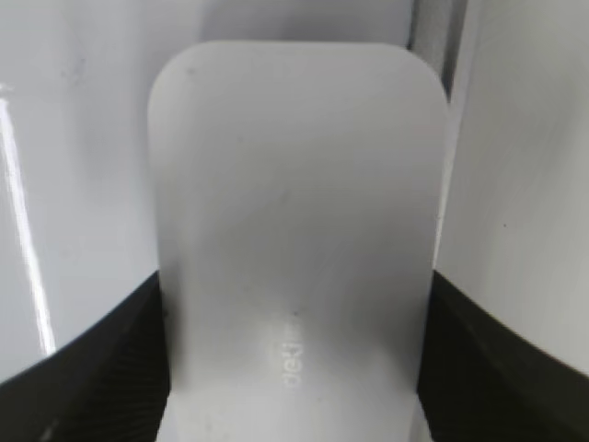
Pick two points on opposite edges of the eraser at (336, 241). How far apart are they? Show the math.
Real size ≈ 5.9 cm
Edges: (159, 241), (433, 241)
Size in pixels = 433 − 159 = 274 px
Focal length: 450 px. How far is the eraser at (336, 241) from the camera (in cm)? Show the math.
Distance from the camera = focal length × real size / size in pixels = 450 × 5.9 / 274 = 9.7 cm
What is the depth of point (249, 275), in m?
0.097
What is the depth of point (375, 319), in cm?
10.1
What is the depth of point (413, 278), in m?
0.099
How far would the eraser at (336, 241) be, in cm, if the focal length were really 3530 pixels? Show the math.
Distance from the camera = focal length × real size / size in pixels = 3530 × 5.9 / 274 = 76.0 cm
